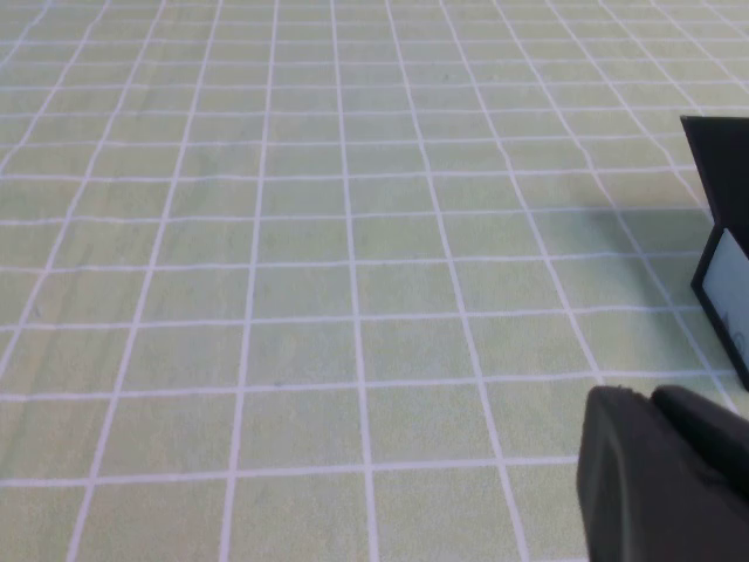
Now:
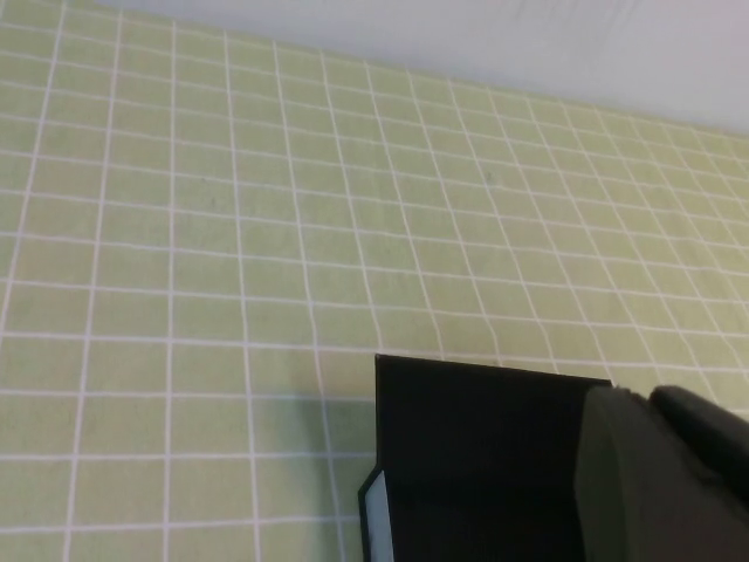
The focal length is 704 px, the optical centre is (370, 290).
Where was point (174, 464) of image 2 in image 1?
[459, 265]
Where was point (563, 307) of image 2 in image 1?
out of view
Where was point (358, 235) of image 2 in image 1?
[612, 86]
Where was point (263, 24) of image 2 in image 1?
out of view
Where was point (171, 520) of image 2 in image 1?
[468, 310]
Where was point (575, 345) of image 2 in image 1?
out of view
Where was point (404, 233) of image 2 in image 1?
[666, 79]
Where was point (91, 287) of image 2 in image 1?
[342, 143]
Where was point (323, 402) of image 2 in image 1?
[618, 212]
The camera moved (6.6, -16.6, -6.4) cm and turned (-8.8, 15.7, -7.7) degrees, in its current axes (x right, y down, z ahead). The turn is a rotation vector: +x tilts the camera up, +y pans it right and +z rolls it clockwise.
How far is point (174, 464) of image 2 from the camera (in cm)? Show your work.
Same point in image 1: (459, 265)
Lens distortion: small
Without the rotation = (459, 265) rotated by (8.8, -15.7, 7.7) degrees = (275, 154)
Parallax in y = 154 − 464 = -310 px
Pixels from centre = 154 − 290 = -136 px
Depth = (focal length × move down − pixels from centre × move ahead) / parallax = (704 × (-16.6) − (-136) × (-6.4)) / (-310) = (-11686.4 − 870.4) / (-310) = -12556.8 / (-310) = 40.5 cm
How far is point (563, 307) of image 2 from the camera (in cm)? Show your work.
Same point in image 1: out of view, so can't triangulate
Depth by eye ≈ 59.0 cm
